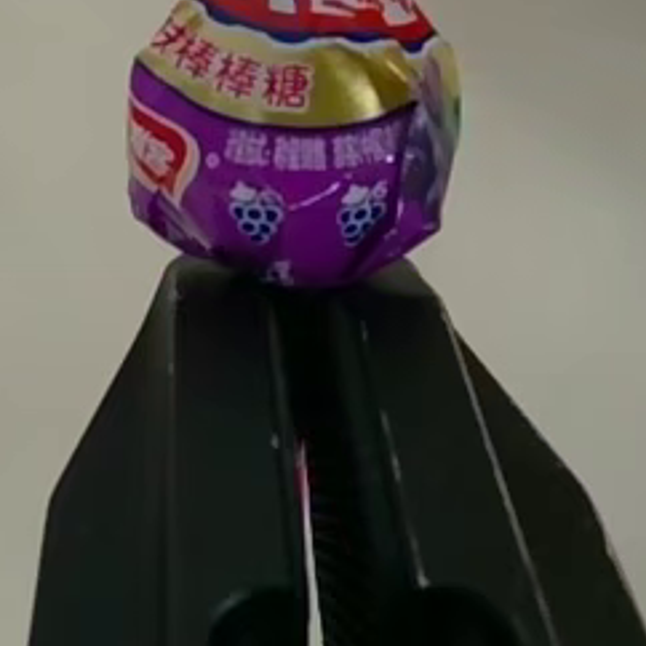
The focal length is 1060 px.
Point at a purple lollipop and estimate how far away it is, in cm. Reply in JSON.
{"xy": [289, 148], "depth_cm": 7.8}
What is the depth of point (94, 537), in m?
0.064
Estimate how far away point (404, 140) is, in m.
0.079
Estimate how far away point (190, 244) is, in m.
0.084
